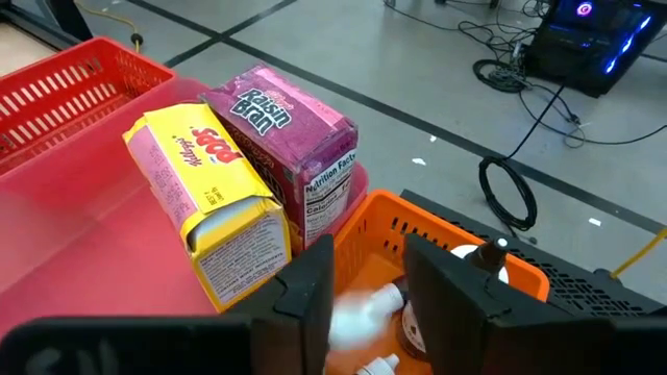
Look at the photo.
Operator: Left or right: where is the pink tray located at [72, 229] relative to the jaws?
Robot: Left.
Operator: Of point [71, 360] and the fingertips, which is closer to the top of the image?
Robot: The fingertips are closer to the top edge than point [71, 360].
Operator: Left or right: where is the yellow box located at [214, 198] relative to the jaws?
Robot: Left.
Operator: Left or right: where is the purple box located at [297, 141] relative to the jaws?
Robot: Left.
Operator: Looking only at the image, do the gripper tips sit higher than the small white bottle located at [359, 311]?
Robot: Yes.
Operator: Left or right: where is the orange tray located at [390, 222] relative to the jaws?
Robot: Right.
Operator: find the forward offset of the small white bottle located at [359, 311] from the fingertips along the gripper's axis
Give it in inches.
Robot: 3 inches.
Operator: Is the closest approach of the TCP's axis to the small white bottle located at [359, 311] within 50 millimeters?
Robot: No.
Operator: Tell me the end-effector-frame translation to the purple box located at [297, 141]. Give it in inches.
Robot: Left: 1 inch, then up: 1 inch, then forward: 2 inches.
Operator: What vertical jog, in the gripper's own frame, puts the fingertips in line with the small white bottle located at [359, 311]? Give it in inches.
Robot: Down: 4 inches.
